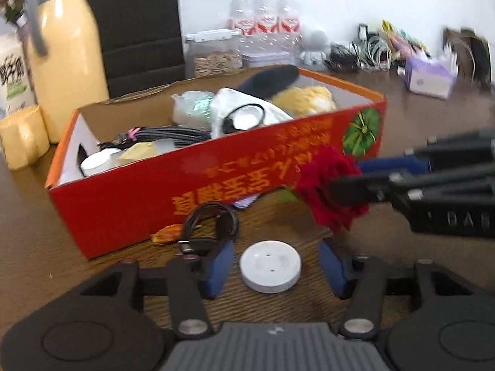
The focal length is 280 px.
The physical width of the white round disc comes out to 1.6 inches.
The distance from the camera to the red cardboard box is 8.6 inches.
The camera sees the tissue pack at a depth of 21.2 inches.
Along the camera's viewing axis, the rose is 7.5 inches out.
